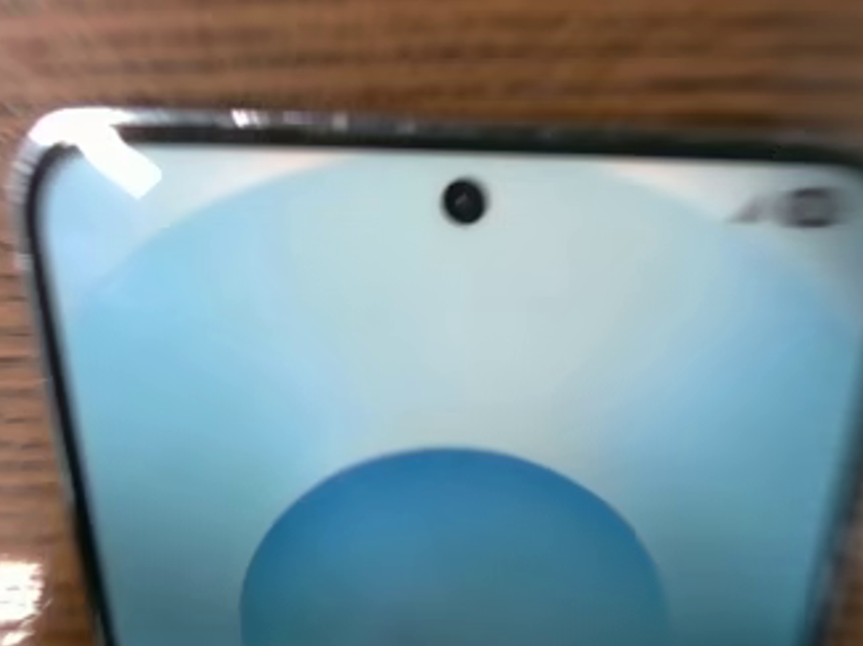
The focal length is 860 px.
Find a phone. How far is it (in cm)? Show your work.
Location: (469, 366)
Endpoints: (77, 516), (845, 529)
Size in the image = √((845 - 77)² + (529 - 516)²) = 768 px
Physical size ≈ 7.2 cm
Depth = focal length · physical size / size in the image = 860 · 7.2 / 768 = 8.1 cm
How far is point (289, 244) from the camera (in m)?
0.069
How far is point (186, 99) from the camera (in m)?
0.071
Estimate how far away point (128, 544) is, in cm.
8.1
